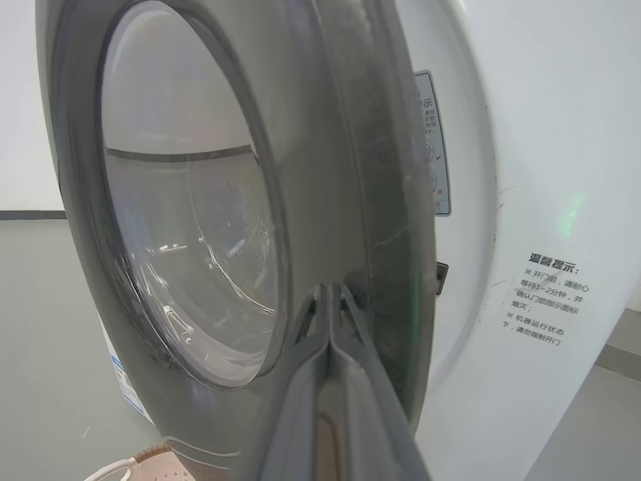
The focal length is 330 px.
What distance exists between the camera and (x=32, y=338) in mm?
725

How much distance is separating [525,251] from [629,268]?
40 mm

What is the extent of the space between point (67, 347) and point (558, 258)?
35.97 inches

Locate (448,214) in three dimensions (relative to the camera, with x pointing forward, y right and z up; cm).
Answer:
(18.6, 7.1, 1.5)

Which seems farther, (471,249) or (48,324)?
(48,324)

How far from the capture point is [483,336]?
191mm

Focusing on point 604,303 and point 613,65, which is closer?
point 613,65

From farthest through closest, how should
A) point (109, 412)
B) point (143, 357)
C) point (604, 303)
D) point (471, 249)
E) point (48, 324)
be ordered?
point (48, 324)
point (109, 412)
point (143, 357)
point (471, 249)
point (604, 303)

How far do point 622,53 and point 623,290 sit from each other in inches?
3.72

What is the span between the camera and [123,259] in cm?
34.6

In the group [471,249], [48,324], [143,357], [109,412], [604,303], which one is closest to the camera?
[604,303]

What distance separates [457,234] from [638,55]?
0.105m

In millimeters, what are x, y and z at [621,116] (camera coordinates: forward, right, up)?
(122, 115, 47)

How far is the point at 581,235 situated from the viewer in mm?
141

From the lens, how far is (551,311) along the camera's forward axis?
156 millimetres

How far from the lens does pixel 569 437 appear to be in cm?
61.7

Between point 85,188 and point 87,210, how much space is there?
0.025 meters

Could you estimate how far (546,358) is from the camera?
0.164m

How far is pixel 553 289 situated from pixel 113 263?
15.15 inches

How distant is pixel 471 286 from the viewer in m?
0.190

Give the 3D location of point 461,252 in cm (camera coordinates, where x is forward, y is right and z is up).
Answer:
(18.9, 8.0, -0.7)

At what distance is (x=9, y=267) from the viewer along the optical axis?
0.973 m

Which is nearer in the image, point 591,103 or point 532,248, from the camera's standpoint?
point 591,103
